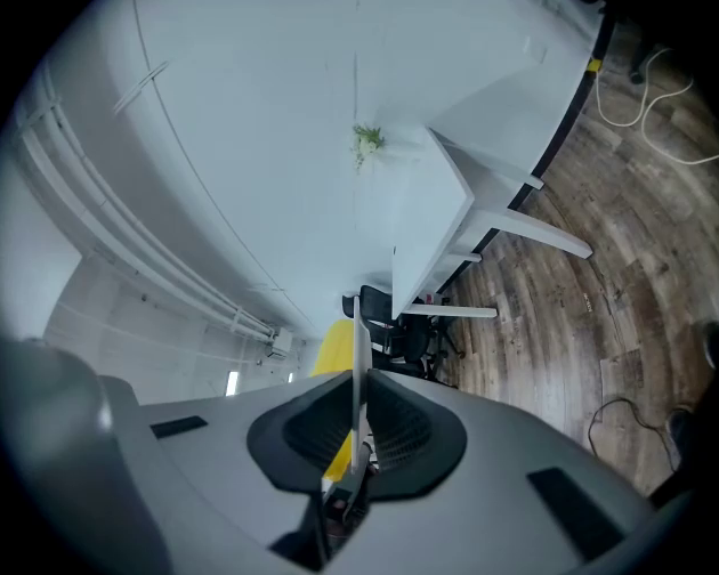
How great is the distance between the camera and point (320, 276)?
1998mm

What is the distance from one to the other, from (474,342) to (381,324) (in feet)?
4.040

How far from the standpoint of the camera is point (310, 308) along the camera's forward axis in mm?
3067

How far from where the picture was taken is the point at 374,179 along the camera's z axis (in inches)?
35.53

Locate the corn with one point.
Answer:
(328, 348)

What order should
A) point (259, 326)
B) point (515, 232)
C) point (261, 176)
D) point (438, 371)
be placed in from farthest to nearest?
1. point (259, 326)
2. point (438, 371)
3. point (261, 176)
4. point (515, 232)

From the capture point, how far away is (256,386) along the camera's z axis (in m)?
3.633

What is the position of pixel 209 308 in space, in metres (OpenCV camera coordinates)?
(-1.860, 0.265, 1.746)

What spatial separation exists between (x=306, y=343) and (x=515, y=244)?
5915 millimetres

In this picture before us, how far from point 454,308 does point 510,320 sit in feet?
1.319

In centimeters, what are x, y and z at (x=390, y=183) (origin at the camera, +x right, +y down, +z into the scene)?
(18.2, -61.3, 90.9)

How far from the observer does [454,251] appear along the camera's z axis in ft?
4.314

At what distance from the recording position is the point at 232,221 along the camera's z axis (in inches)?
49.65

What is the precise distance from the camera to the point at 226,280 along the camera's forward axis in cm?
231.3

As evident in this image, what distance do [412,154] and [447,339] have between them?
5.181ft

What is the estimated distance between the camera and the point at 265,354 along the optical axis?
12.501 ft

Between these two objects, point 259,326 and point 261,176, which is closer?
point 261,176

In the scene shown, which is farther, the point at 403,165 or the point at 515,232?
the point at 403,165

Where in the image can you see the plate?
(356, 339)
